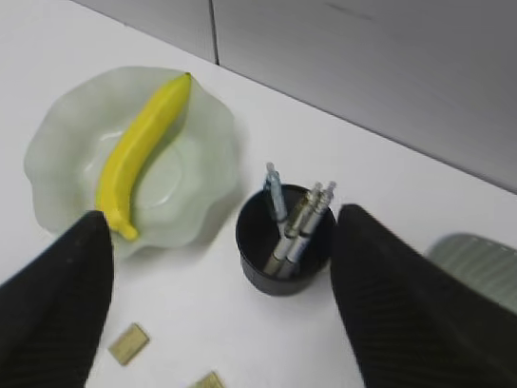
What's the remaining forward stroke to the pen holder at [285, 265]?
Approximately 0.241 m.
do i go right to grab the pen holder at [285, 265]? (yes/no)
yes
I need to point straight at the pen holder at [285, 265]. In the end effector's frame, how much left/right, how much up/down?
0.061 m right and 0.200 m down.
